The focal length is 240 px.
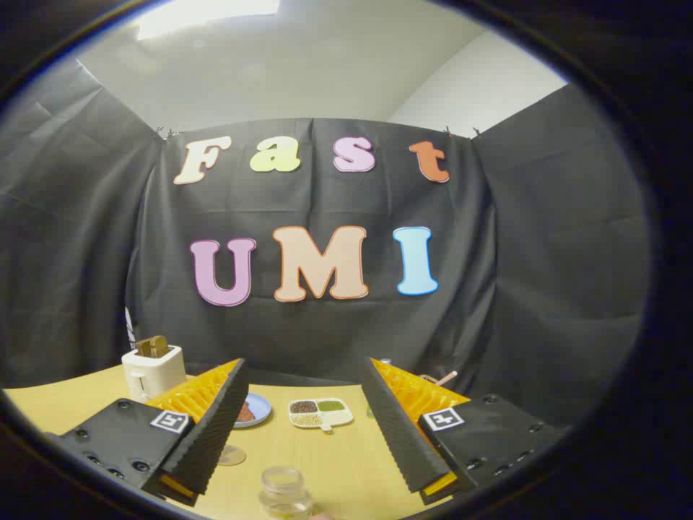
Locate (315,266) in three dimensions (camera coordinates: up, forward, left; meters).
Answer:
(-0.025, 0.842, 0.109)

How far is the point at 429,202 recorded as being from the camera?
93.3 cm

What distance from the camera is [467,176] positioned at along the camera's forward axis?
0.970 metres

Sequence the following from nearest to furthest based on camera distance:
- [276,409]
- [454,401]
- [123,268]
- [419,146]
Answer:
[454,401] → [276,409] → [123,268] → [419,146]

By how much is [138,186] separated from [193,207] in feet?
1.301

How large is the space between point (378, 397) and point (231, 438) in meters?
0.478

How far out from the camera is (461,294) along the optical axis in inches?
34.30

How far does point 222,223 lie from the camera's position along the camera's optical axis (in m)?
0.833

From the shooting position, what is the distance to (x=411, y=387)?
100 millimetres

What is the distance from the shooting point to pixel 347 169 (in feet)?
3.009

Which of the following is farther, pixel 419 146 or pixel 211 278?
pixel 419 146

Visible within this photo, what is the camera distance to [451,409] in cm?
6.7

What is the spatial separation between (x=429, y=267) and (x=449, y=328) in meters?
0.289

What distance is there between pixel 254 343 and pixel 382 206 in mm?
779

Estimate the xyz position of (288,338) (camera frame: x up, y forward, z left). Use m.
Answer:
(-0.327, 0.797, 0.205)

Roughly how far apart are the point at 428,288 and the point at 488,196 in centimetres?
61.0

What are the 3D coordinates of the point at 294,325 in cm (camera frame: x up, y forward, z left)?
(-27.0, 80.6, 18.4)

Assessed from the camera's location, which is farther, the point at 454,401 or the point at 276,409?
the point at 276,409

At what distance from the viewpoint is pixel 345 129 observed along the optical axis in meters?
0.951

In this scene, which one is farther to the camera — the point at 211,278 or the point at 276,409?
the point at 211,278

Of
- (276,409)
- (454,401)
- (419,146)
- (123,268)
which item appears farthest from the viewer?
(419,146)

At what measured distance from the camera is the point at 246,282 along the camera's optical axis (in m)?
0.810

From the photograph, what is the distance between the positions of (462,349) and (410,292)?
36.8 centimetres
